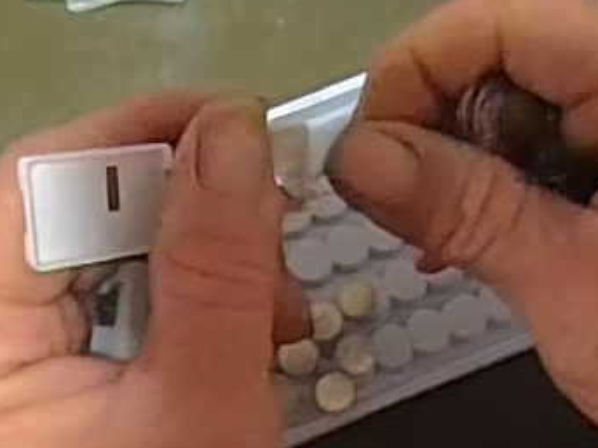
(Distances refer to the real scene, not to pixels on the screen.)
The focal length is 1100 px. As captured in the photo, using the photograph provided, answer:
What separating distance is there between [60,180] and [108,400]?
38mm

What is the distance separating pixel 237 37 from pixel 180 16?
21 millimetres

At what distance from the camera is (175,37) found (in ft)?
1.24

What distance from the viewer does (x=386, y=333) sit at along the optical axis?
315 mm

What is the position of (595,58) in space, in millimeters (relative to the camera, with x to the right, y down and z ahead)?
(53, -29, 196)

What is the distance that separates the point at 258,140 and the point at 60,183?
35 millimetres

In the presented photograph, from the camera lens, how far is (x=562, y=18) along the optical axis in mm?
197

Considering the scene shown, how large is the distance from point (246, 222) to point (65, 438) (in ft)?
0.16

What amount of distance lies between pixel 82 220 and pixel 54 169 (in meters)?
0.01

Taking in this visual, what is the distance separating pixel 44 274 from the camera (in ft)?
0.63

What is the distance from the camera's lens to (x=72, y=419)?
187mm

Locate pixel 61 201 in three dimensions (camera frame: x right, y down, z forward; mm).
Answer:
(-40, -4, 191)

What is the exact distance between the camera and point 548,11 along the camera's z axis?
0.20m

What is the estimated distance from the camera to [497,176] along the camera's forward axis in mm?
200

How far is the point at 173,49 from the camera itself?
378 mm

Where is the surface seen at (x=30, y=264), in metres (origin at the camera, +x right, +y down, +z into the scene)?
(-0.045, 0.007, 0.188)

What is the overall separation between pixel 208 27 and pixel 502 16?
0.19m

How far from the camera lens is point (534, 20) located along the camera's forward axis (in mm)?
198
